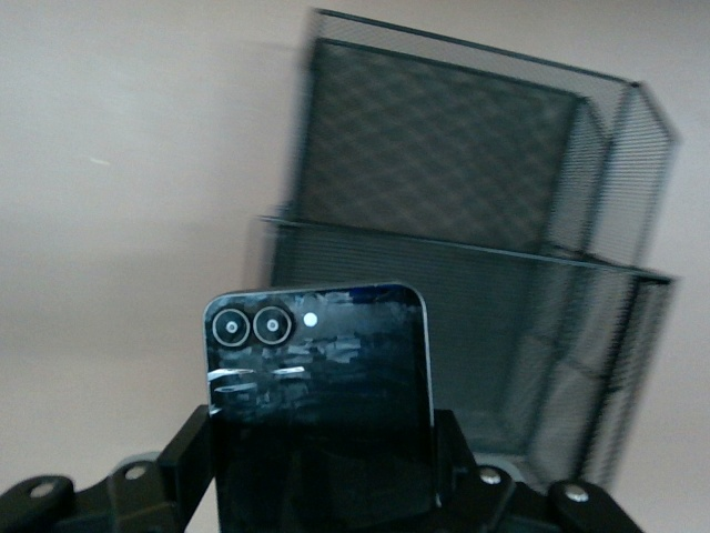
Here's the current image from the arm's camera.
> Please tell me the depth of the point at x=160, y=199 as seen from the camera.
Approximately 361 millimeters.
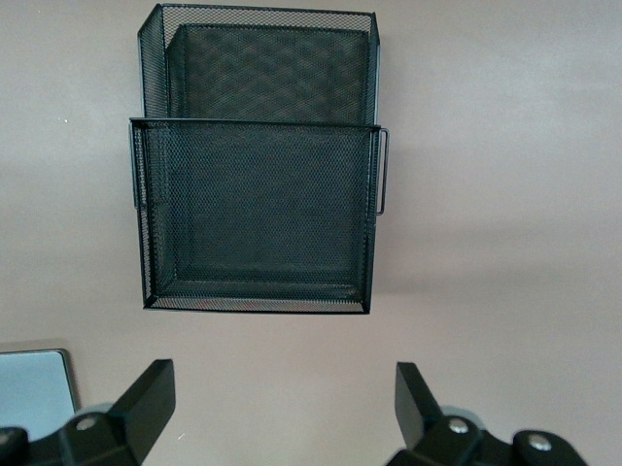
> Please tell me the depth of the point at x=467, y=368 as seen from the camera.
Approximately 585 millimeters.
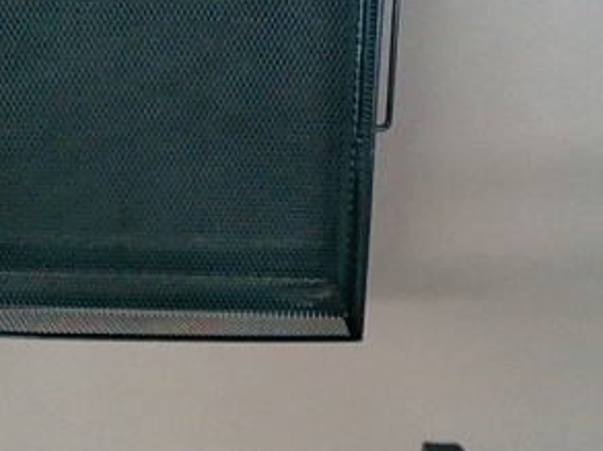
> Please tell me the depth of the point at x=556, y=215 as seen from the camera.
Approximately 564 millimeters.
